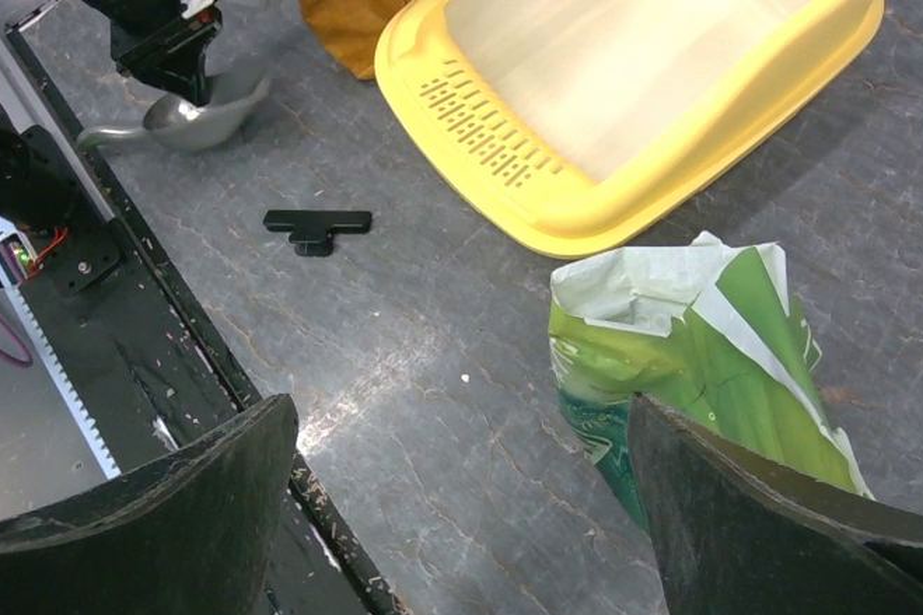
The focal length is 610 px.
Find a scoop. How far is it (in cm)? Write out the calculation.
Pixel: (188, 129)
Endpoints: (166, 94), (189, 151)
Apparent size = √((189 − 166)² + (151 − 94)²) = 61 px
Actual size ≈ 5.7 cm
Distance = focal length × actual size ÷ apparent size = 610 × 5.7 ÷ 61 = 57.0 cm
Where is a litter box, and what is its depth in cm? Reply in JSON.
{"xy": [580, 105], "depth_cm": 55.5}
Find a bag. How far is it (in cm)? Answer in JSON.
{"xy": [678, 328], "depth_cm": 27.0}
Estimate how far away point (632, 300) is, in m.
0.315
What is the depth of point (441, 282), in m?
0.535
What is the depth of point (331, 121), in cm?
59.1
